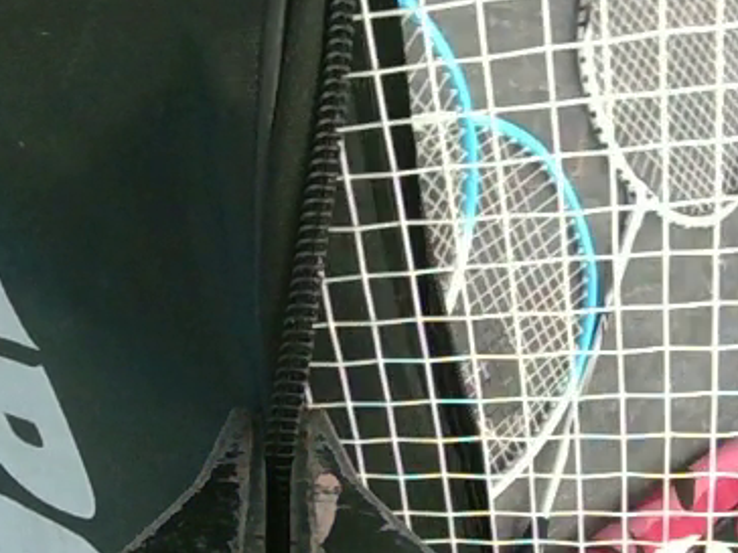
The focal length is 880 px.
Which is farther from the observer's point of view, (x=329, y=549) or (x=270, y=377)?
(x=270, y=377)

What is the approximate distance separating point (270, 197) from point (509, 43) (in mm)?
414

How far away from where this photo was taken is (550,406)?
0.498 meters

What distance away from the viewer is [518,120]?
509 millimetres

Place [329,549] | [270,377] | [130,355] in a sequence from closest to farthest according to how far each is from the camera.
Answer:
[329,549] → [270,377] → [130,355]

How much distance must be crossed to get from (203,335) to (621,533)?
424mm

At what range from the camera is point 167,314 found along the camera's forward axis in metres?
0.161

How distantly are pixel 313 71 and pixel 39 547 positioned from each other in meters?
0.160

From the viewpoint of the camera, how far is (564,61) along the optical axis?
1.776 feet

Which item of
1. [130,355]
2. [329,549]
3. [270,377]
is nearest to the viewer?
[329,549]

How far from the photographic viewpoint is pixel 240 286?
0.454 ft

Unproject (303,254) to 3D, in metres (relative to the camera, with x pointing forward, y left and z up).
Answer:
(0.123, 0.009, 0.003)

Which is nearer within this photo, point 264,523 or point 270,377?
point 264,523

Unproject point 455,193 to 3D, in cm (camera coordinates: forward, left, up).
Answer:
(44.6, -4.2, 4.1)

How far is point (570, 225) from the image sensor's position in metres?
0.526

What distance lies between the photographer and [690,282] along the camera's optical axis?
1.974 ft

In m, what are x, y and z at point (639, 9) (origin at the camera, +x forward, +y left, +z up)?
(0.589, -0.172, 0.172)

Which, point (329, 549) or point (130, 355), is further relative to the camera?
point (130, 355)

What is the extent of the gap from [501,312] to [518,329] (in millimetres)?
23

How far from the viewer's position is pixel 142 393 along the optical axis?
0.173m

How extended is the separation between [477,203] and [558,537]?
19.2 centimetres

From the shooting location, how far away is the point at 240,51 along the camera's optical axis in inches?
5.13

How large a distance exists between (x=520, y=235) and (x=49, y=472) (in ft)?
1.113
